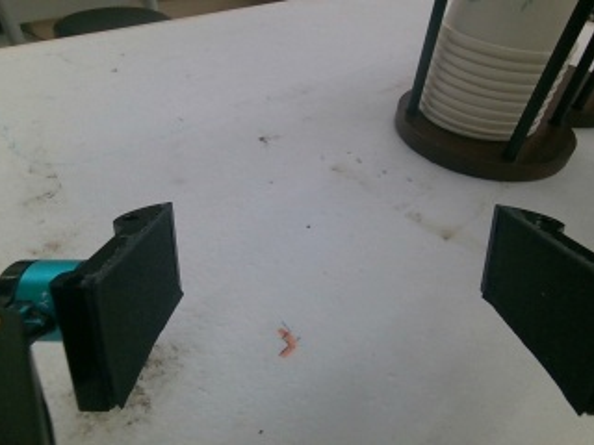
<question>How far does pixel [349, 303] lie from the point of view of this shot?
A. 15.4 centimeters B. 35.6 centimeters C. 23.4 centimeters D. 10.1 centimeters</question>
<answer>A.</answer>
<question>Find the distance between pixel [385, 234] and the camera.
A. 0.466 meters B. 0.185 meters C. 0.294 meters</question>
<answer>B.</answer>
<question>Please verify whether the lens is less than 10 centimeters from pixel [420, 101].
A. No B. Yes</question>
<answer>A.</answer>
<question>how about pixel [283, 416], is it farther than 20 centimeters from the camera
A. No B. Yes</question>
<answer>A.</answer>
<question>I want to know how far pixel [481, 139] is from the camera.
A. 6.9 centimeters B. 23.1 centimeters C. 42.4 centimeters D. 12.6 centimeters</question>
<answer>B.</answer>
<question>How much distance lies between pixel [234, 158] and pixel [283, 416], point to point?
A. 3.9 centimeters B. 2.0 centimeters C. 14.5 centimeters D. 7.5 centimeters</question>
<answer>C.</answer>
